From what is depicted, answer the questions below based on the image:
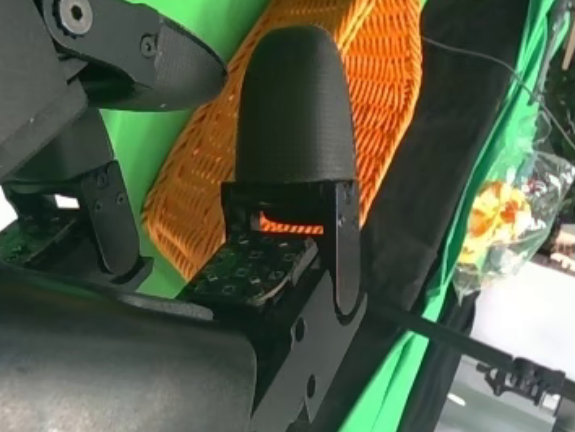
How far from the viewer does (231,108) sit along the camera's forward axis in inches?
15.70

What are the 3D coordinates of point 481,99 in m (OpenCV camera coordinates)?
(0.324, -0.195, 1.059)

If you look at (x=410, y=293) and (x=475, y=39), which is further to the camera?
(x=475, y=39)

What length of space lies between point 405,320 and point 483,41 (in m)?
0.530

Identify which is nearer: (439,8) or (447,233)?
(447,233)

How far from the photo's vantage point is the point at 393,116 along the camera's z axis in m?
0.553

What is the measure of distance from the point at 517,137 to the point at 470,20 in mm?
228

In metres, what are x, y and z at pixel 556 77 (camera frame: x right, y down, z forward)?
(1.826, -0.949, 4.305)

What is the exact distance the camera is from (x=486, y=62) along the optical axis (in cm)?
108.2

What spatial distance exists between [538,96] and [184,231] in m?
1.012

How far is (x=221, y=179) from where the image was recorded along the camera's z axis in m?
0.374

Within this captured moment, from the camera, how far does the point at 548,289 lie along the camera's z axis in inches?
78.70

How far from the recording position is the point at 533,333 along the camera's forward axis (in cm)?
194.6

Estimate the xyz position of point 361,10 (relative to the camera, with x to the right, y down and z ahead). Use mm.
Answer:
(47, -131, 400)

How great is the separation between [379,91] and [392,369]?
20.22 inches

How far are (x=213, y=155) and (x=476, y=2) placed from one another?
924 mm

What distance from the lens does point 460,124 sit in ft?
3.437

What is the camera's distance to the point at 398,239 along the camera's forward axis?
980 mm

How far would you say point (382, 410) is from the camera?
947 millimetres

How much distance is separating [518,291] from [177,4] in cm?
187.2
